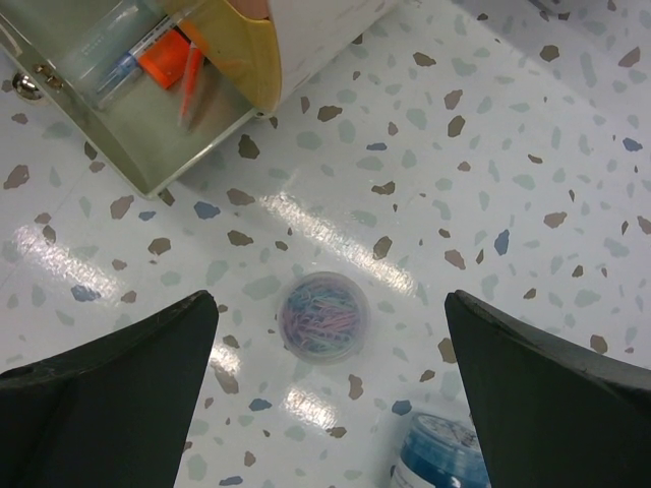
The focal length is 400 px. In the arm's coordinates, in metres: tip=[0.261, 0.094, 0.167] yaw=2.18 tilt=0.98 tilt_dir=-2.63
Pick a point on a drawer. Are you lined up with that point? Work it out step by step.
Drawer: at (136, 132)
Where the gripper would land if lowered straight down: (306, 293)
Error right in the image ≈ -0.118 m
Error up in the image ≈ 0.112 m
Image right, in the arm's axes = (cos(yaw), sin(yaw)) = (cos(2.18), sin(2.18)) = (-0.572, 0.820)
Image up, in the arm's axes = (-sin(yaw), cos(yaw)) = (-0.820, -0.572)
Move = error right × image right + error up × image up = -0.118 × (-0.572, 0.820) + 0.112 × (-0.820, -0.572) = (-0.024, -0.161) m
Target = tip + move = (0.261, 0.094) + (-0.024, -0.161) = (0.237, -0.067) m
Length of the move = √((-0.024)² + (-0.161)²) = 0.163 m
Lined up (within 0.02 m)? 0.163 ≥ 0.02, so no
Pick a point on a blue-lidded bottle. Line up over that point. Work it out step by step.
Blue-lidded bottle: at (441, 456)
Where the gripper would land if lowered straight down: (306, 293)
Error right in the image ≈ 0.088 m
Error up in the image ≈ -0.105 m
Image right, in the arm's axes = (cos(yaw), sin(yaw)) = (cos(2.18), sin(2.18)) = (-0.572, 0.820)
Image up, in the arm's axes = (-sin(yaw), cos(yaw)) = (-0.820, -0.572)
Move = error right × image right + error up × image up = 0.088 × (-0.572, 0.820) + (-0.105) × (-0.820, -0.572) = (0.036, 0.132) m
Target = tip + move = (0.261, 0.094) + (0.036, 0.132) = (0.297, 0.226) m
Length of the move = √(0.036² + 0.132²) = 0.137 m
Already lined up (within 0.02 m)? 0.137 ≥ 0.02, so no
